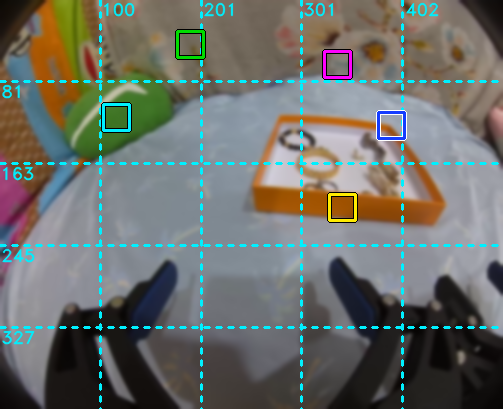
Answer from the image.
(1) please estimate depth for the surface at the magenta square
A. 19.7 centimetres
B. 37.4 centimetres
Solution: B.
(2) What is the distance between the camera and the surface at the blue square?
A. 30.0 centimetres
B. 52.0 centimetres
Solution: A.
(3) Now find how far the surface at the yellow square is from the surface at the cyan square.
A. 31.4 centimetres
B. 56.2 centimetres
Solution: B.
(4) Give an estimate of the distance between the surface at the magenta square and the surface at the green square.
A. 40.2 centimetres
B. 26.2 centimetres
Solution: A.
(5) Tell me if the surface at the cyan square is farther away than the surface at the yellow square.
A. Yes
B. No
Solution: A.
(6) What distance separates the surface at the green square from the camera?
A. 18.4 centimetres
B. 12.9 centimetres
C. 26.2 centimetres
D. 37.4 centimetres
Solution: D.
